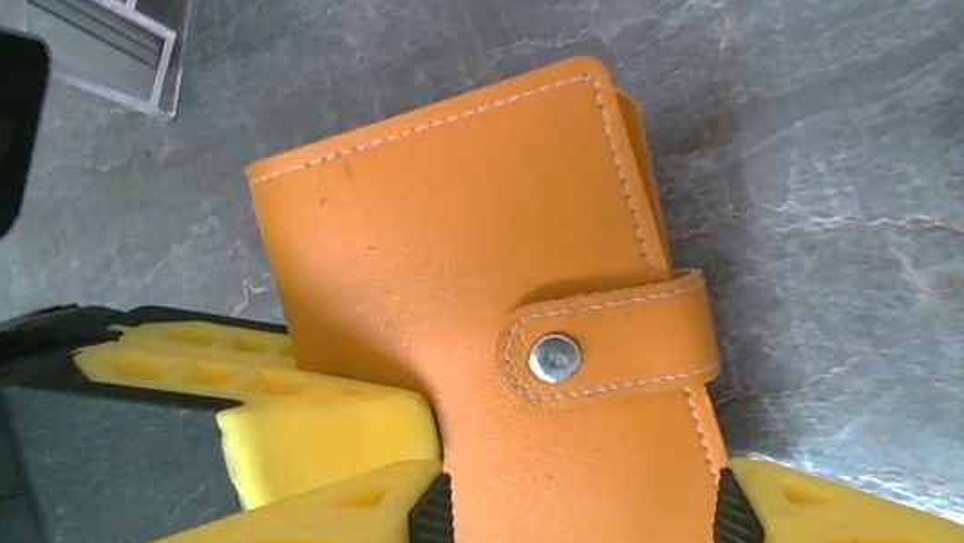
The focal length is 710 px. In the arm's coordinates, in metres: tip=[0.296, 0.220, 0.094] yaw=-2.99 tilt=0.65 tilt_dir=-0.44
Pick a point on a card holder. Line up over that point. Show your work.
Card holder: pixel (474, 321)
Spot straight below the gripper: (725, 380)
Gap right in the picture ≈ -0.041 m
Gap up in the picture ≈ 0.012 m
Picture right, in the arm's axes = (cos(yaw), sin(yaw)) = (cos(-2.99), sin(-2.99)) = (-0.989, -0.151)
Picture up, in the arm's axes = (-sin(yaw), cos(yaw)) = (0.151, -0.989)
Move = gap right * picture right + gap up * picture up = -0.041 * (-0.989, -0.151) + 0.012 * (0.151, -0.989) = (0.042, -0.006) m
Target = tip + move = (0.296, 0.220) + (0.042, -0.006) = (0.338, 0.214) m
Length of the move = sqrt(0.042^2 + (-0.006)^2) = 0.042 m
Lined up before the move (within 0.02 m)? 0.042 >= 0.02, so no
